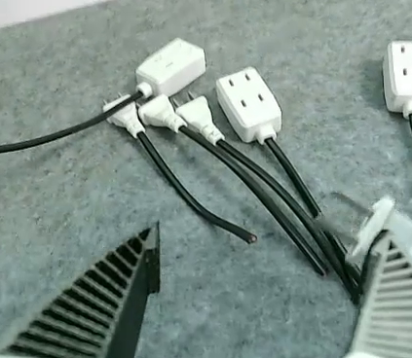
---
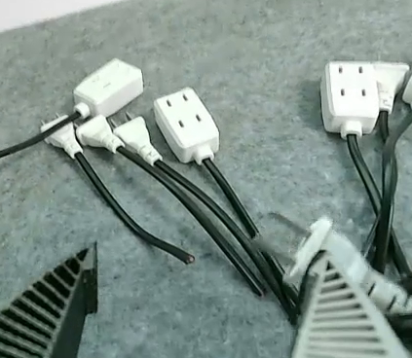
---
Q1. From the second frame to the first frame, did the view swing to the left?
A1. yes

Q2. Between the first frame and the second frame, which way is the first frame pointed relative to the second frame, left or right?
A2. left

